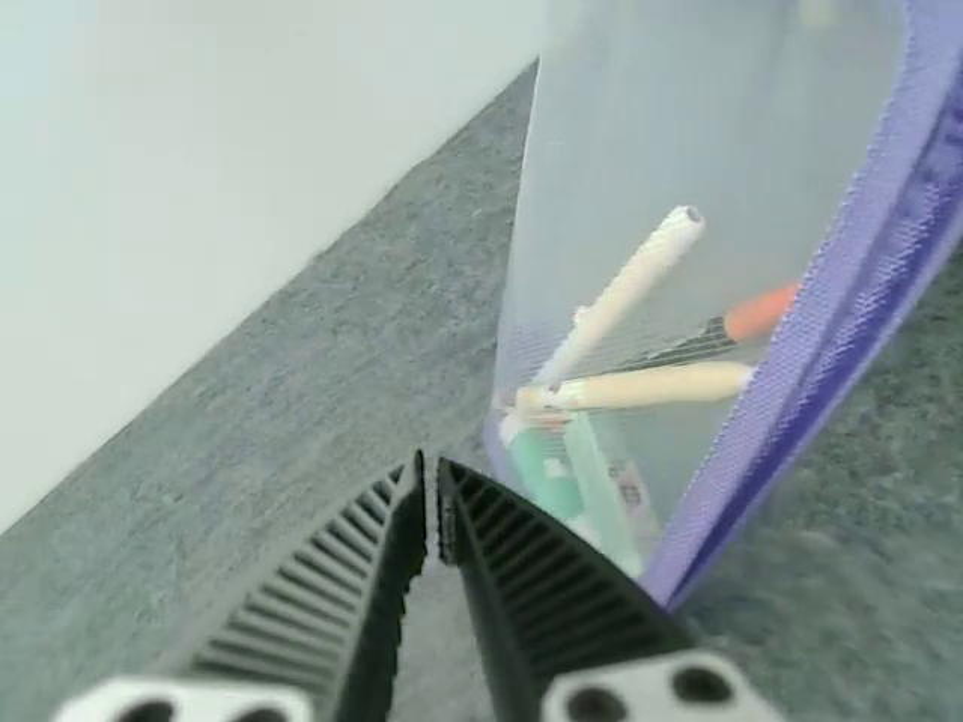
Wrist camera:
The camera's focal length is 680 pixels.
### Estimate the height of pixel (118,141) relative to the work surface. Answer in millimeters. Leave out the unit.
140

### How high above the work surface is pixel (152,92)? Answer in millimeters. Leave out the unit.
151

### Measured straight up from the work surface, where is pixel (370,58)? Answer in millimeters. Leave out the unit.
87

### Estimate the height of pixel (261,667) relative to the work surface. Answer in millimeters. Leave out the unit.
173

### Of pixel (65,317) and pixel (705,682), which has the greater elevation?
pixel (705,682)

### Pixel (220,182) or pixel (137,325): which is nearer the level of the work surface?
pixel (137,325)

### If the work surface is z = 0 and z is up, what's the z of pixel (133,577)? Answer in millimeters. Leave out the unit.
0

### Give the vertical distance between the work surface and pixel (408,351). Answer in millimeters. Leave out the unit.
0

